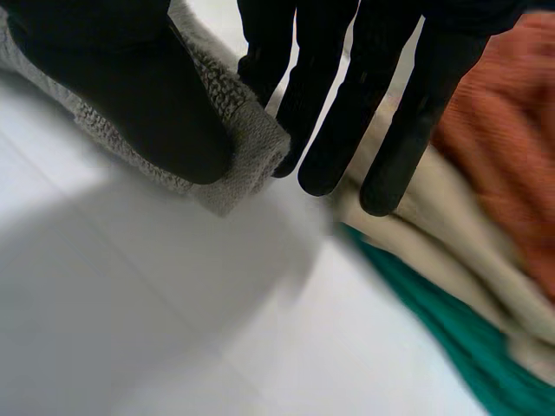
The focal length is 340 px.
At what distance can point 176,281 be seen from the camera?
13.6 centimetres

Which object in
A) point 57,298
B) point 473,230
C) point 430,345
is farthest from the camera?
point 430,345

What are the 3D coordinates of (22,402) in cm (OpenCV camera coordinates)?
(-6.7, 5.2, 8.9)

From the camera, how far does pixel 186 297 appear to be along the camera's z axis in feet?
0.44

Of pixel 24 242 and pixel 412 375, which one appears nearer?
pixel 24 242

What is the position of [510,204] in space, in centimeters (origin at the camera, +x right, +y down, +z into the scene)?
(11.5, -0.1, 16.6)

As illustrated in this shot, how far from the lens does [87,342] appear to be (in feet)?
0.35

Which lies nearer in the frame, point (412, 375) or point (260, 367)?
point (260, 367)

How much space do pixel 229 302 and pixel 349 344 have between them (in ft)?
0.23

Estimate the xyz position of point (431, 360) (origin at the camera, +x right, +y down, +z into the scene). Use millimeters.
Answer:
(95, 94, 205)

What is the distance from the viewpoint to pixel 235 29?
0.31 meters

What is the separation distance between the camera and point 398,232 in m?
0.19

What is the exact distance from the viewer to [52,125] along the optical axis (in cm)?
14.3

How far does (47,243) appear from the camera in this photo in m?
0.12

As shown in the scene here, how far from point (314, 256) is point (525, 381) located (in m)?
0.14

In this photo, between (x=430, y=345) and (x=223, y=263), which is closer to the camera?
(x=223, y=263)

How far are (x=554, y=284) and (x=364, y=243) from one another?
0.322 ft

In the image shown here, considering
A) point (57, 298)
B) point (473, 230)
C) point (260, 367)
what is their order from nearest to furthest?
point (57, 298) < point (260, 367) < point (473, 230)

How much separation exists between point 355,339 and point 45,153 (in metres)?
0.17

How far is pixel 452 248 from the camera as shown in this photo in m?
0.17

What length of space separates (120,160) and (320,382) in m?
0.13

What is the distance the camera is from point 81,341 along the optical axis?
0.10 m

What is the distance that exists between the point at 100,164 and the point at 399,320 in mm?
186
